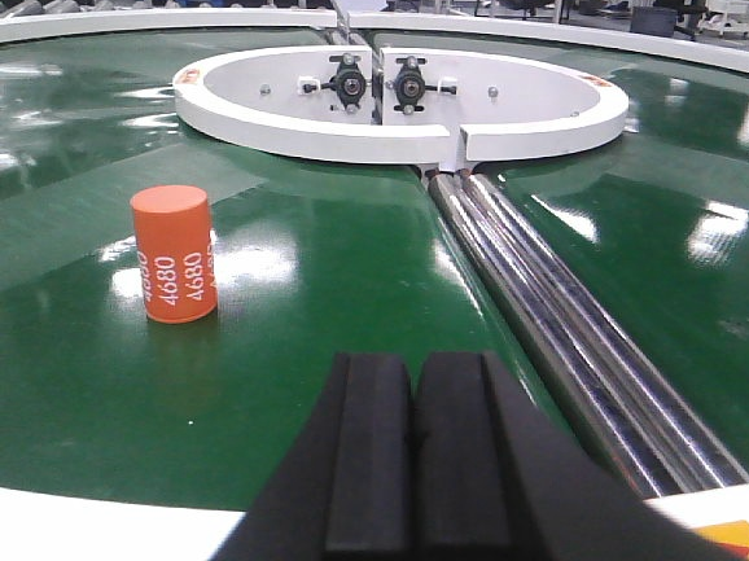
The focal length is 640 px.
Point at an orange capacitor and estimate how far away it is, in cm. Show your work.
Location: (171, 214)
Endpoints: (167, 186), (185, 322)
Span in pixels = sqrt((185 - 167)^2 + (322 - 186)^2) = 137 px
Real span: about 8.8 cm
Depth = focal length * real span / span in pixels = 640 * 8.8 / 137 = 41.1 cm
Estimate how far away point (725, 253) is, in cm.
56.2
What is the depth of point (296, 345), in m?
0.398
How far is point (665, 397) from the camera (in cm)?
37.8
